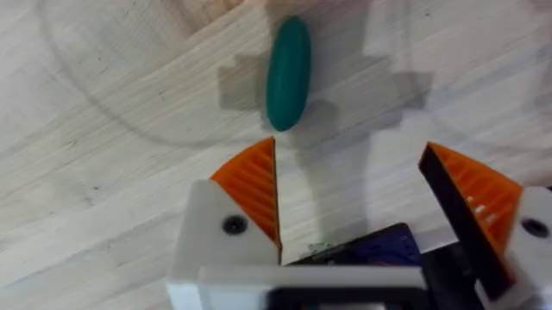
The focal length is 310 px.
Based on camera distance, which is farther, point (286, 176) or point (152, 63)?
point (286, 176)

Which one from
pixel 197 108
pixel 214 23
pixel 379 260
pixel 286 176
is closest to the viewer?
pixel 214 23

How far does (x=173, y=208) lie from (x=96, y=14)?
187 mm

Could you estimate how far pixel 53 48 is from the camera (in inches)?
9.98

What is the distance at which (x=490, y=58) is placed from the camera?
26.3 cm

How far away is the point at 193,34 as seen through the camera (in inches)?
9.87

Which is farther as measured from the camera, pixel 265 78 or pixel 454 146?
pixel 454 146

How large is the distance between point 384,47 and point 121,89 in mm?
224

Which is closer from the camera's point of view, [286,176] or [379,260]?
[286,176]

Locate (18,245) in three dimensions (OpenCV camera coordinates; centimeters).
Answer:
(-28.1, 9.7, 34.6)

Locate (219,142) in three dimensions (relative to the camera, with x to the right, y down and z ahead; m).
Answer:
(-0.050, -0.015, 0.293)

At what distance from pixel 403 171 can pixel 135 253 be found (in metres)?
0.30

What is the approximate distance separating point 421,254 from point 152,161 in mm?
313

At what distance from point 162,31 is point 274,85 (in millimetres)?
100

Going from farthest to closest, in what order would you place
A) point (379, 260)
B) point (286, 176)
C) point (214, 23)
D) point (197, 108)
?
point (379, 260)
point (286, 176)
point (197, 108)
point (214, 23)

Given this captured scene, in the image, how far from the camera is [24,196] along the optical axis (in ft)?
1.04

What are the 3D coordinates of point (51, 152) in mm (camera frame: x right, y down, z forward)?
(-209, -5, 295)

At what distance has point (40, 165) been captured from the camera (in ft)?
0.99

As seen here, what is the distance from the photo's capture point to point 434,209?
33.6 cm

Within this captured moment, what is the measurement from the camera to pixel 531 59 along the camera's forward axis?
264mm

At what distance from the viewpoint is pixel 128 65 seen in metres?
0.26

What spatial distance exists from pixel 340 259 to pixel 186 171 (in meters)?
0.19

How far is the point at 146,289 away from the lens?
15.07 inches
